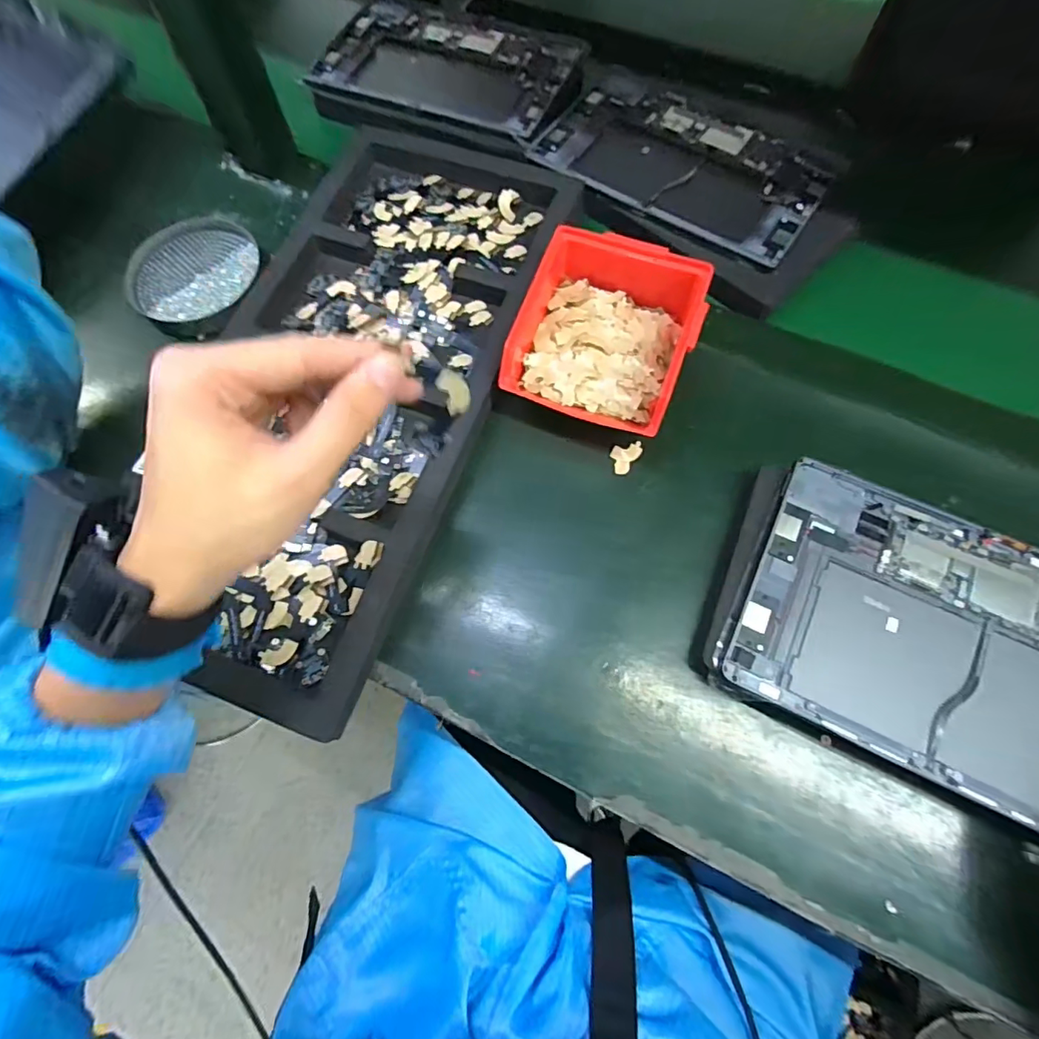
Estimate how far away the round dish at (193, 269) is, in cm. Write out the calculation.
Edge pixels: (126, 269), (259, 269)
Real span ~ 12.1 cm
Apparent span = 259 - 126 = 133 px
Focal length ~ 520 px
Distance from the camera = focal length * real span / apparent span = 520 * 12.1 / 133 = 47.3 cm
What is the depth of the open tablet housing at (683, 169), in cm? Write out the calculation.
Edge pixels: (575, 100), (814, 214)
Real span ~ 24.9 cm
Apparent span = sqrt((814 - 575)**2 + (214 - 100)**2) = 265 px
Distance from the camera = focal length * real span / apparent span = 520 * 24.9 / 265 = 48.9 cm
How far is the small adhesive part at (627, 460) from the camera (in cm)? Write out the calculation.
Edge pixels: (640, 441), (614, 474)
Real span ~ 3.2 cm
Apparent span = sqrt((640 - 614)**2 + (474 - 441)**2) = 42 px
Distance from the camera = focal length * real span / apparent span = 520 * 3.2 / 42 = 39.6 cm
